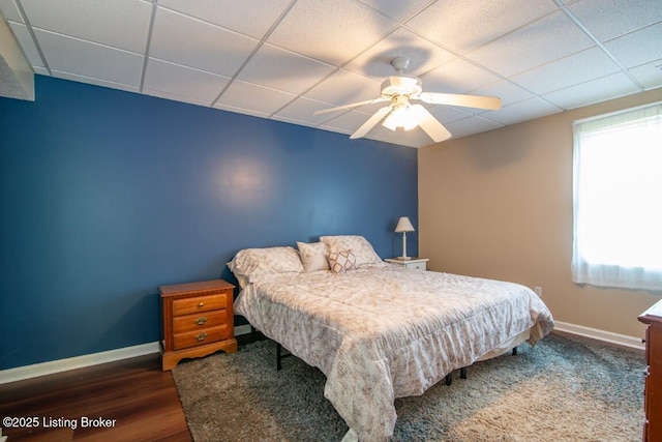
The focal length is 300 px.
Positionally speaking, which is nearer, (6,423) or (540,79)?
(6,423)

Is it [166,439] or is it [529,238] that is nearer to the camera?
[166,439]

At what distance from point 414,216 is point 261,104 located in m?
2.96

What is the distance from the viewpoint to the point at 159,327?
2.87 metres

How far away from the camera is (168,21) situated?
6.05 feet

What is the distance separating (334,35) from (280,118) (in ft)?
5.55

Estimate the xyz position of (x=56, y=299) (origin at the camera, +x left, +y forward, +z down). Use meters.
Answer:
(2.27, 2.50, 0.65)

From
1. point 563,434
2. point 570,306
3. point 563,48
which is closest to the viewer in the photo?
point 563,434

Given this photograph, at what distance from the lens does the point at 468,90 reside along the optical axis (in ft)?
9.17

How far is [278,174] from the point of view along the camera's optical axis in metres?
3.61

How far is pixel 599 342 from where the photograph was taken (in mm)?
2994

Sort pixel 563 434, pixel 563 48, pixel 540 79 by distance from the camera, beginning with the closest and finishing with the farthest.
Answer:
pixel 563 434
pixel 563 48
pixel 540 79

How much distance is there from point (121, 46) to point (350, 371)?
8.42 ft

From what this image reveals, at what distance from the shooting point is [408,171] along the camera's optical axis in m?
4.83

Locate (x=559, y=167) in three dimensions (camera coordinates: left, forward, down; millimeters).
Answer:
(-2545, 3373, -600)

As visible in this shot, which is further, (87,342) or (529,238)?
(529,238)

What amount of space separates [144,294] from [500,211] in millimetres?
4148

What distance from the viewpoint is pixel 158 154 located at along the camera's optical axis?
2920 mm

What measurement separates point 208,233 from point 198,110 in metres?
1.28

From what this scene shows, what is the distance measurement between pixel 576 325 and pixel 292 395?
3.14 meters

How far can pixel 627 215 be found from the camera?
9.55ft

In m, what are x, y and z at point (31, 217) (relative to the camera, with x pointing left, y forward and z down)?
(2.40, 2.42, -0.02)

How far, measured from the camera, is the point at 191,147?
10.1ft
